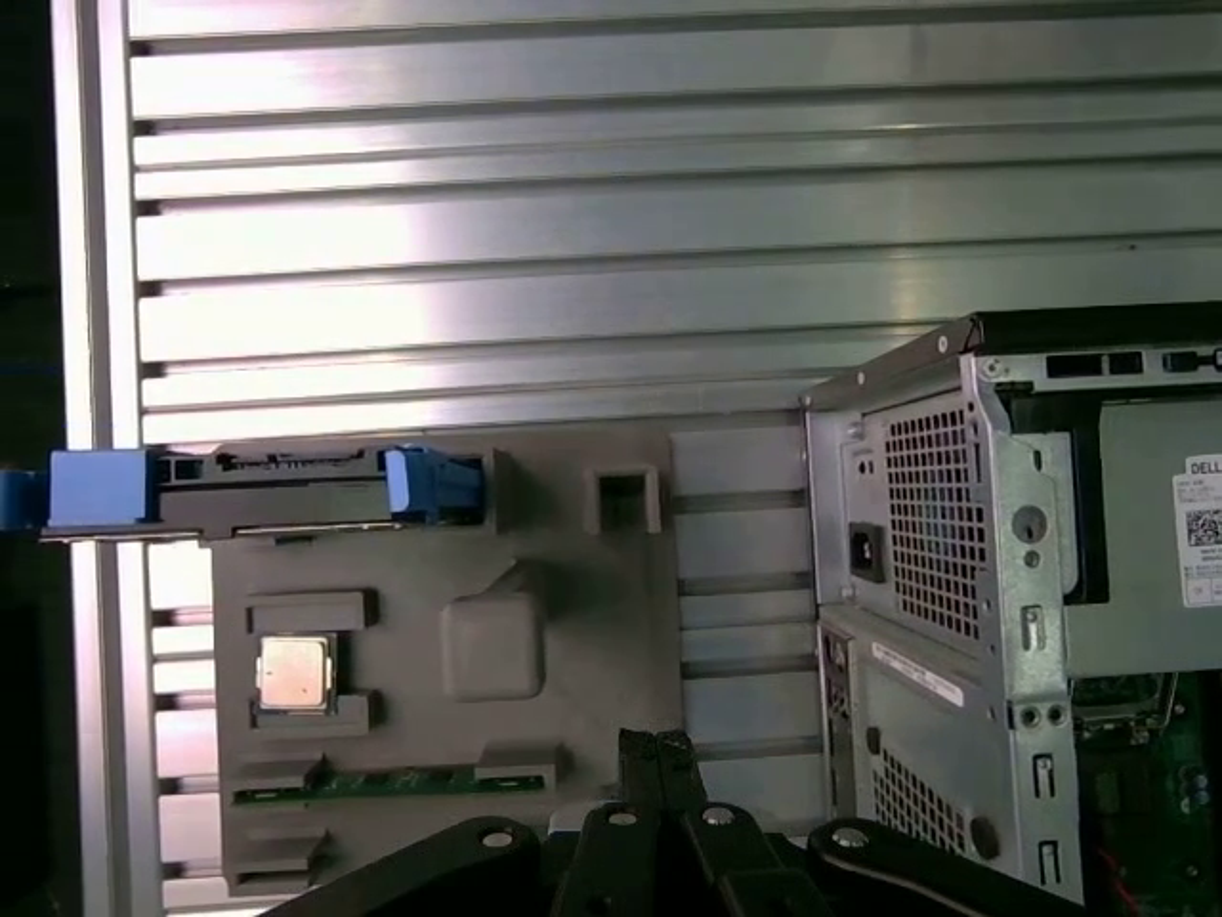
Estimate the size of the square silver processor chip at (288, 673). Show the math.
Real size ≈ 3.4 cm
Opposite edges: (256, 673), (333, 673)
Size in the image = 333 - 256 = 77 px
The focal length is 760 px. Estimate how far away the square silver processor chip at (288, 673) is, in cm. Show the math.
Depth = focal length · real size / size in the image = 760 · 3.4 / 77 = 33.6 cm
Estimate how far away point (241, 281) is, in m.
0.36
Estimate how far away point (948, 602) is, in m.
0.26
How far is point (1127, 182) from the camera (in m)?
0.38
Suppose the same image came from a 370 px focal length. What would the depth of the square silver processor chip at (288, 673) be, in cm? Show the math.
Depth = focal length · real size / size in the image = 370 · 3.4 / 77 = 16.3 cm
